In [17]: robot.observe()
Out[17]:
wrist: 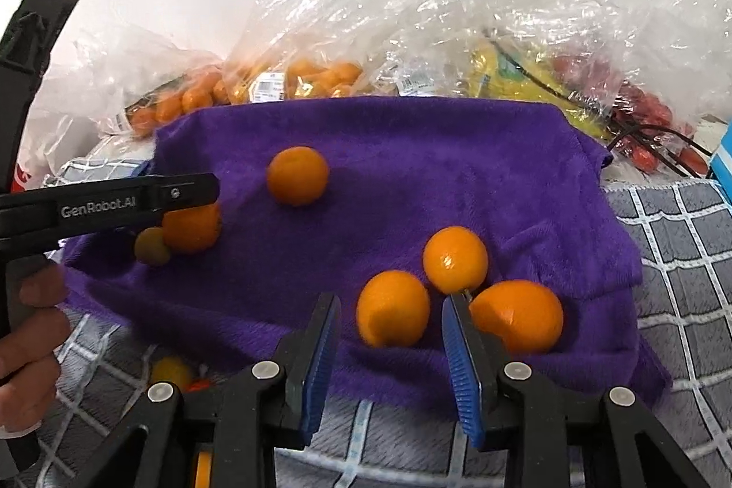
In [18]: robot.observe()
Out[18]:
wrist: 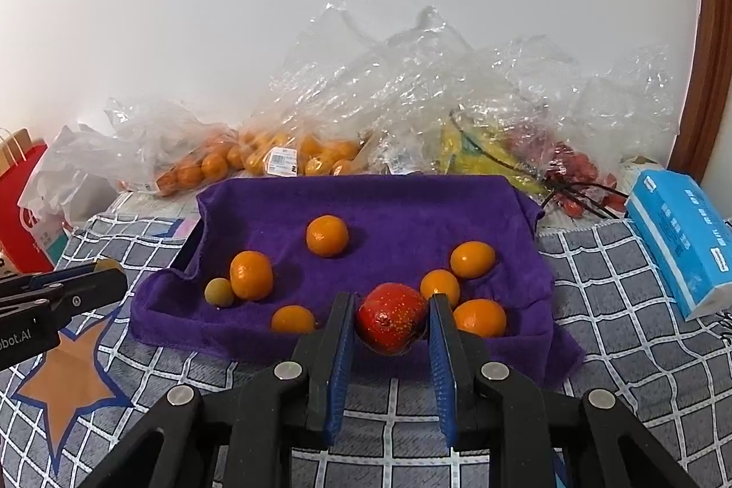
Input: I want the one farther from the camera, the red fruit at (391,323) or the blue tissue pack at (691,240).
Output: the blue tissue pack
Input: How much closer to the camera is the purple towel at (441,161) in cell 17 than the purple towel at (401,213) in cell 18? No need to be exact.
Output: 127 millimetres
